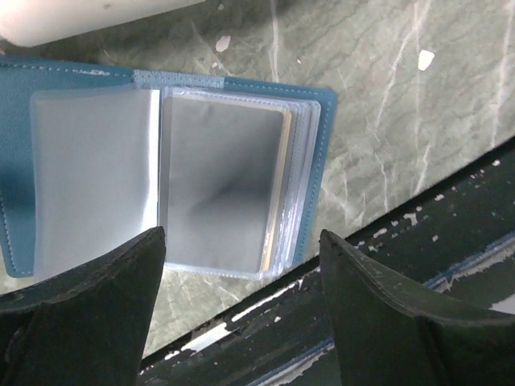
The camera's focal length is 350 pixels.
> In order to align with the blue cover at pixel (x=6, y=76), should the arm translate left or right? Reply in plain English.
Compared with the jaws, the blue cover at pixel (x=6, y=76) is off to the left.
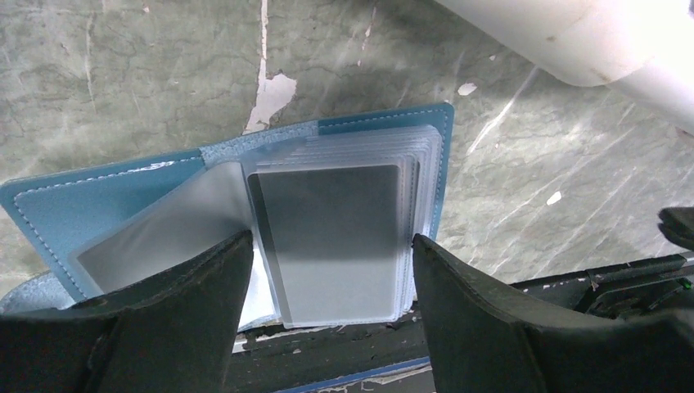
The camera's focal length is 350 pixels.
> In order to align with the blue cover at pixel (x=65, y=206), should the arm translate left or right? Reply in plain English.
Compared with the jaws, the blue cover at pixel (x=65, y=206) is off to the left.
